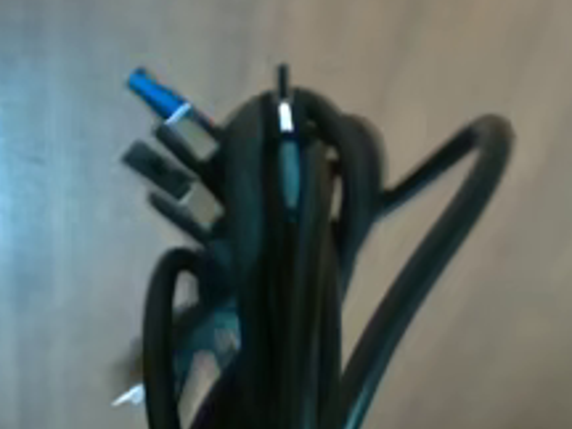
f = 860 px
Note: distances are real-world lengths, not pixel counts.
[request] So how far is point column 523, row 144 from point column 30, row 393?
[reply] 23.4 centimetres
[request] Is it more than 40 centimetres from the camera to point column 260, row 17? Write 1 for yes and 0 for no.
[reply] 0
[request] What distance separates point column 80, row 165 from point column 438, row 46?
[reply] 13.1 centimetres
